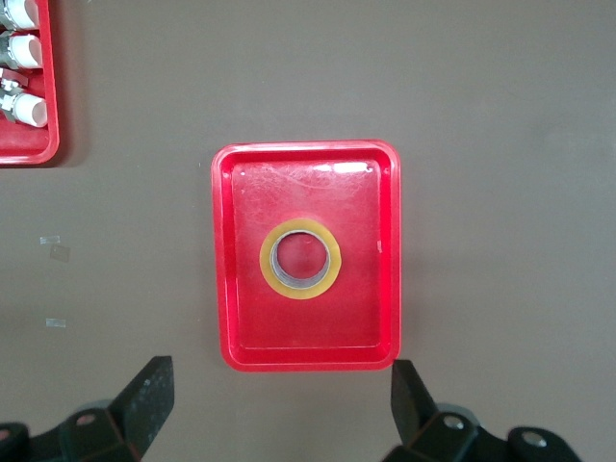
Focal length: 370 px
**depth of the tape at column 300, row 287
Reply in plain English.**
About 20.6 in.

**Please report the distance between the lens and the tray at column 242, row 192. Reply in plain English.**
Approximately 21.9 in.

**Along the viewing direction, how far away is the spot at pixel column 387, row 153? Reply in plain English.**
About 20.4 in.

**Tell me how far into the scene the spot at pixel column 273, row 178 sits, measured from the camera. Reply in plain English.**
The depth is 21.7 in.

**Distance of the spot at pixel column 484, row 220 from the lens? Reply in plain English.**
I'd estimate 21.7 in.

